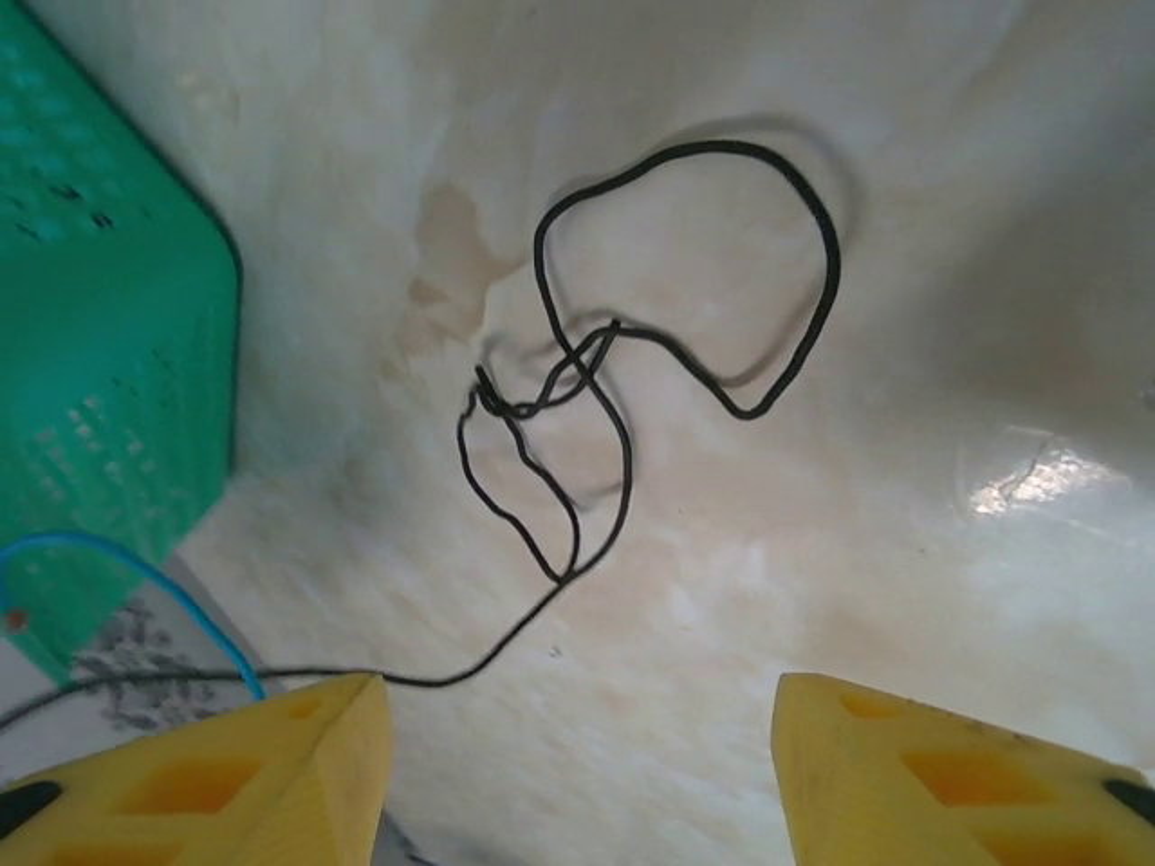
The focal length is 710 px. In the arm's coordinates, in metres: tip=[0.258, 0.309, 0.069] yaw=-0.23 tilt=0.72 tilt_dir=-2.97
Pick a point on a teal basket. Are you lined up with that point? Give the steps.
Teal basket: at (118, 269)
Going straight down, the gripper lands at: (785, 468)
Error right in the image ≈ -0.169 m
Error up in the image ≈ 0.003 m
Image right, in the arm's axes = (cos(yaw), sin(yaw)) = (cos(-0.23), sin(-0.23)) = (0.974, -0.228)
Image up, in the arm's axes = (-sin(yaw), cos(yaw)) = (0.228, 0.974)
Move = error right * image right + error up * image up = -0.169 * (0.974, -0.228) + 0.003 * (0.228, 0.974) = (-0.164, 0.041) m
Goal = tip + move = (0.258, 0.309) + (-0.164, 0.041) = (0.094, 0.350) m
Length of the move = sqrt((-0.164)^2 + 0.041^2) = 0.169 m
Lined up (within 0.02 m)? 0.169 >= 0.02, so no
